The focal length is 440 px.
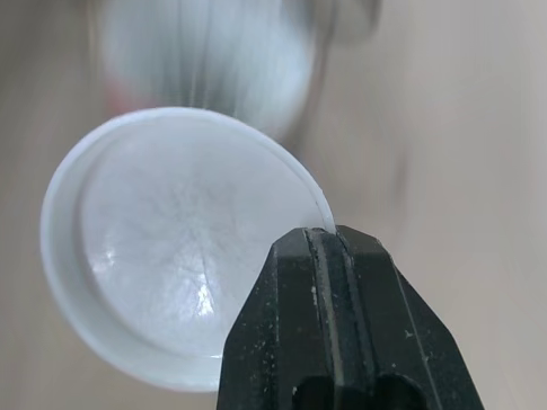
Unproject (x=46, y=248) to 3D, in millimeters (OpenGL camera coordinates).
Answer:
(-54, -10, -105)

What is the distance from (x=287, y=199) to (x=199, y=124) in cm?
2.8

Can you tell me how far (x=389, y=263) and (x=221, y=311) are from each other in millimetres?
56

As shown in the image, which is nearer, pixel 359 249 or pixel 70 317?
pixel 359 249

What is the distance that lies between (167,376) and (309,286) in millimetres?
62

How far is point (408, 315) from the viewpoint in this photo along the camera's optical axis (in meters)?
0.07

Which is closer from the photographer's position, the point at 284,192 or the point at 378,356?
the point at 378,356

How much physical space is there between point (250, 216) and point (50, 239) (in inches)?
1.88

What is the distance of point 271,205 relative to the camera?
0.11 metres

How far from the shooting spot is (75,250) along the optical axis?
0.361 ft

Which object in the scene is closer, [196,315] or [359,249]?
[359,249]

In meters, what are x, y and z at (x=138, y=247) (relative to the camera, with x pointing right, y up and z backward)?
(-0.034, -0.011, -0.113)

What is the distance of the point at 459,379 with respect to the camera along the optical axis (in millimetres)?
59

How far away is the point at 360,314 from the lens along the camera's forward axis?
64 millimetres

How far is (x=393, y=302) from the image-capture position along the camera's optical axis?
0.07 metres

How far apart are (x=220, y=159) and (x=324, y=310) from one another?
0.05 metres

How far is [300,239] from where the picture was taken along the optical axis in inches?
3.24

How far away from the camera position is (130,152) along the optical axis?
0.10 meters

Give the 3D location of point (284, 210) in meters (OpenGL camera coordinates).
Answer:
(0.003, -0.001, -0.109)

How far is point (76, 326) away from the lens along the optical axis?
0.11 meters
